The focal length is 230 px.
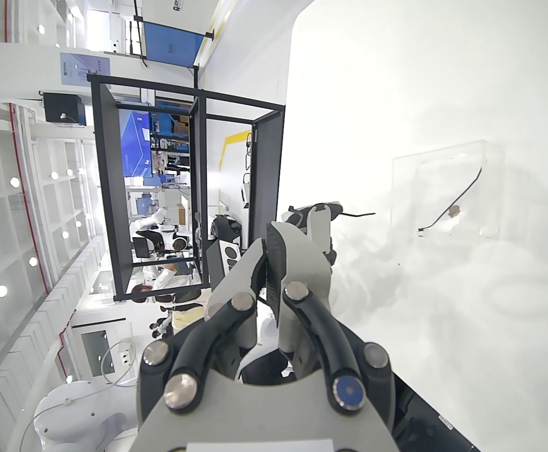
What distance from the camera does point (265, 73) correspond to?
2113mm

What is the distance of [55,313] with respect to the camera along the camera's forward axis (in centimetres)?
333.9

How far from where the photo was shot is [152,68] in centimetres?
412.3

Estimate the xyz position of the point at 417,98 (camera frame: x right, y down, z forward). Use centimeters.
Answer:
(17.9, -16.0, 27.4)

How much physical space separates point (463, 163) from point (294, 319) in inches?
10.57

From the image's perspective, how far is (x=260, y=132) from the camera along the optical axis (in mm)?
1244

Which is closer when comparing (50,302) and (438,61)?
(438,61)

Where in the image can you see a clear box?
[404,174]

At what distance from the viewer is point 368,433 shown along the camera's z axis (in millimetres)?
50

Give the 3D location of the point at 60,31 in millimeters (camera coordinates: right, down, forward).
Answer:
(-3593, -3274, 3293)

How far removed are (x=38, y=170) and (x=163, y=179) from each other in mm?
2075

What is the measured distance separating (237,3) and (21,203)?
14.375 feet

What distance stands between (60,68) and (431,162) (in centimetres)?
549.8

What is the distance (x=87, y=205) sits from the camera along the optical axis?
4.48 meters

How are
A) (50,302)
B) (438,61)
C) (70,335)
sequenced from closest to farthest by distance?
1. (438,61)
2. (50,302)
3. (70,335)

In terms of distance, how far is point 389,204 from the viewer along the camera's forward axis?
1.060ft

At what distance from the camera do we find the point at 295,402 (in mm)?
57

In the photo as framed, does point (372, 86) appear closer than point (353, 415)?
No
